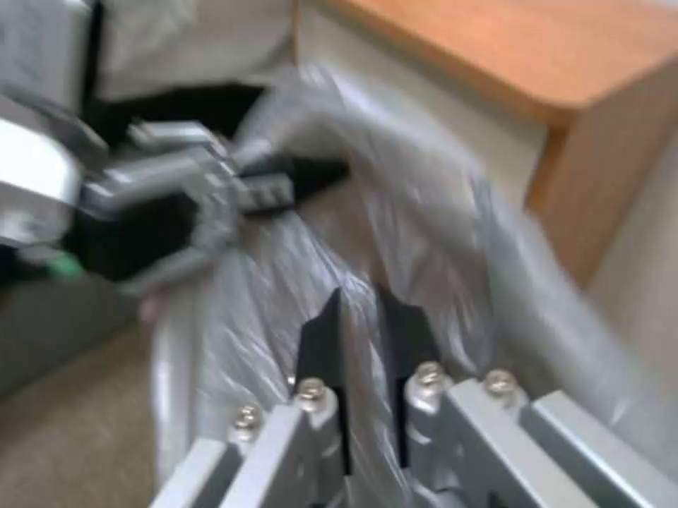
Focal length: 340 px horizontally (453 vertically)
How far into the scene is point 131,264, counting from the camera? 5.8 in.
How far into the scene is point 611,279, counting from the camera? 20.9 in.
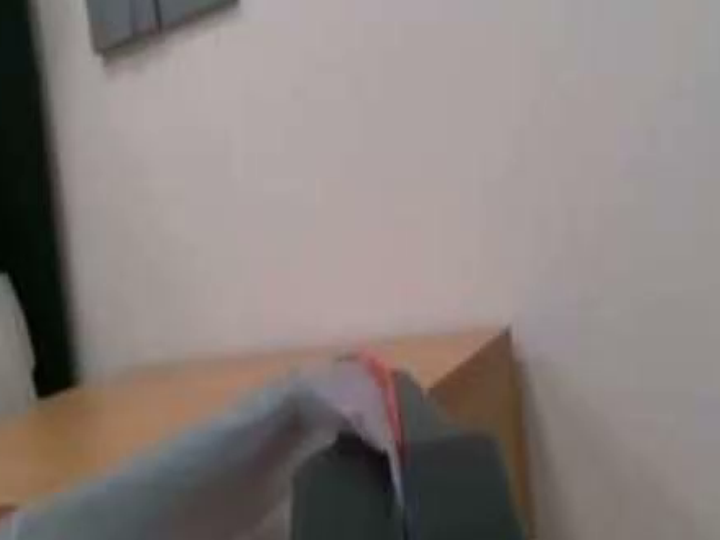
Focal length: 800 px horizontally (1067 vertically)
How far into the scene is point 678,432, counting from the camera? 22.3 in.
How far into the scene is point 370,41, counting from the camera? 25.6 in.
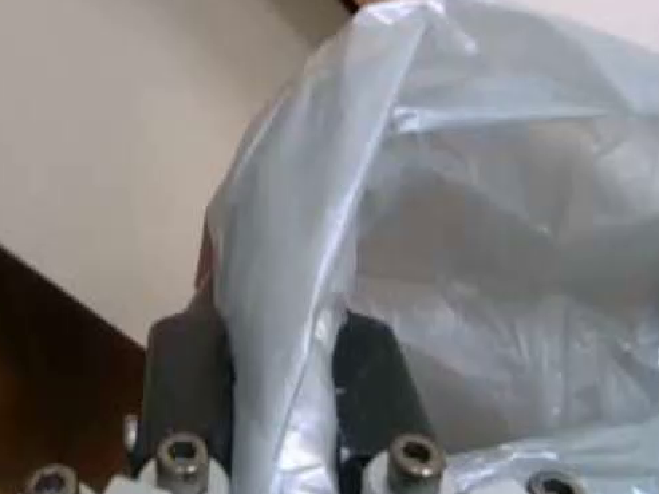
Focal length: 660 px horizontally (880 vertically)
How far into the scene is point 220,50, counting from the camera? 9.5 in.
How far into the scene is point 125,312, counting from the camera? 11.1 in.
